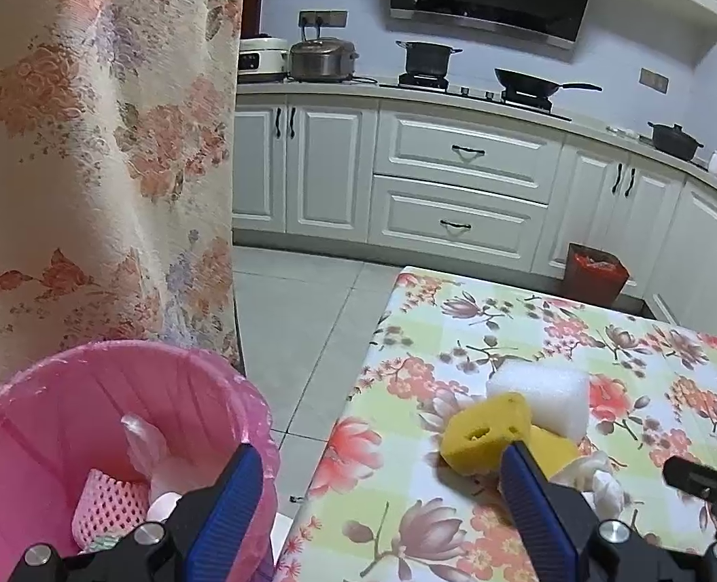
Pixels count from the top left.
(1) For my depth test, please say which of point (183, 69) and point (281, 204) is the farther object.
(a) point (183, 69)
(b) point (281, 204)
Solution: b
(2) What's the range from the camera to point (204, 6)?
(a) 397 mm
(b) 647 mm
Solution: a
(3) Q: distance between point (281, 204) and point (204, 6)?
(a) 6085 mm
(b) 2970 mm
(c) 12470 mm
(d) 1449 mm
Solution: d
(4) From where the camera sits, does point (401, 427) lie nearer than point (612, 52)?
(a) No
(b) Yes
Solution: b
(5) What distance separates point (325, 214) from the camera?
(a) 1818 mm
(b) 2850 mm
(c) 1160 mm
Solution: a
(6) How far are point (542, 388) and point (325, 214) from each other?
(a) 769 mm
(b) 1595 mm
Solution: b
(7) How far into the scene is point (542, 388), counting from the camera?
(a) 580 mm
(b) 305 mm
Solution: b
